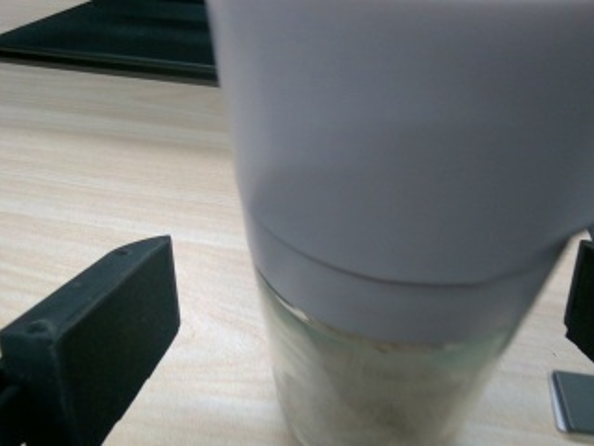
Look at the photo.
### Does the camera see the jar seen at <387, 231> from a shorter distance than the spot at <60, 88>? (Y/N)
Y

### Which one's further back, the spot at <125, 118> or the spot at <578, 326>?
The spot at <125, 118> is farther.

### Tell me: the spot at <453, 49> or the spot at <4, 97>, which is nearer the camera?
The nearer one is the spot at <453, 49>.

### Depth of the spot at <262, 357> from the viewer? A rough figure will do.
The depth is 146 millimetres.

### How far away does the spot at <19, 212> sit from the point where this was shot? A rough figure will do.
I'd say 216 millimetres.

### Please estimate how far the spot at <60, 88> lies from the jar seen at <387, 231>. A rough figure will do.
363 millimetres

